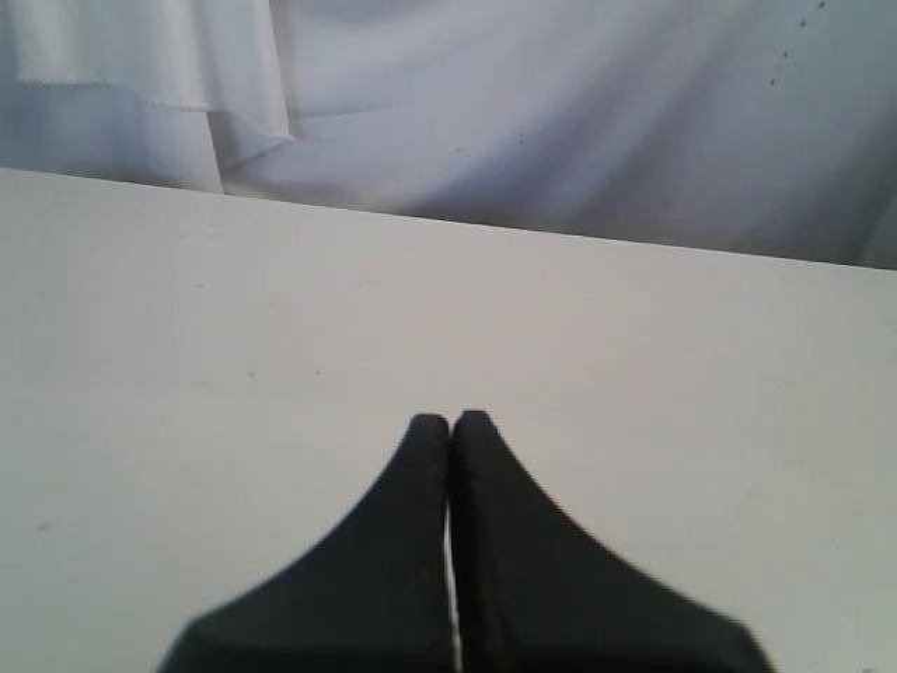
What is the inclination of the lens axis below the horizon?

33 deg

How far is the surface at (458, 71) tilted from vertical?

4 deg

